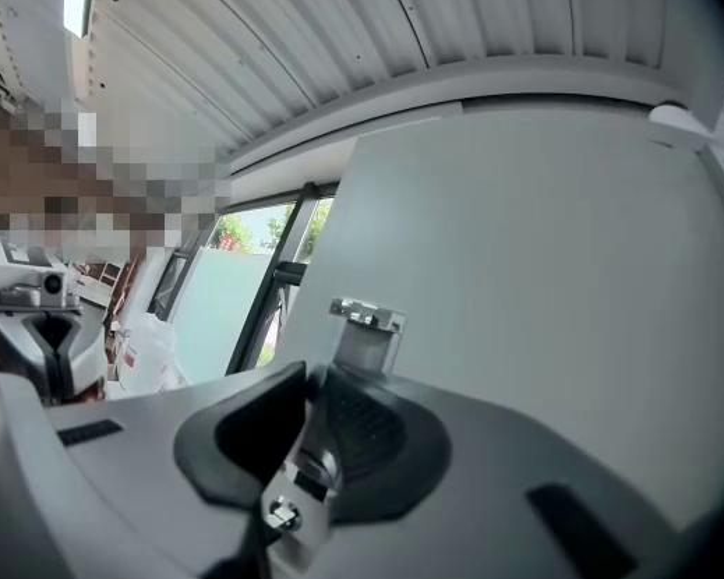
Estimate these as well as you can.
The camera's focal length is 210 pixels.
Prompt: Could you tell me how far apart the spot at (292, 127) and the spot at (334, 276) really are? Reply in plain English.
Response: The direct distance between the spot at (292, 127) and the spot at (334, 276) works out to 146 cm.

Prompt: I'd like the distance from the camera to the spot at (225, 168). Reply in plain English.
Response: The image puts the spot at (225, 168) at a depth of 148 cm.

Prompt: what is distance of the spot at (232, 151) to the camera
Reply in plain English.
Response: Measured from the camera, the spot at (232, 151) is 151 cm away.

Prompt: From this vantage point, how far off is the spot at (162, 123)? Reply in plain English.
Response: Along the camera's viewing axis, the spot at (162, 123) is 110 cm out.

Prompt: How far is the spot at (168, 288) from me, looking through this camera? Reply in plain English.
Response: From where the picture was taken, the spot at (168, 288) is about 220 cm away.

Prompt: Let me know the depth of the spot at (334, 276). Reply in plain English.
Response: The depth of the spot at (334, 276) is 14 cm.

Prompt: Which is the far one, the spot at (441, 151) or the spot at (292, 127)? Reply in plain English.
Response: Between the spot at (441, 151) and the spot at (292, 127), the one lying at greater depth is the spot at (292, 127).

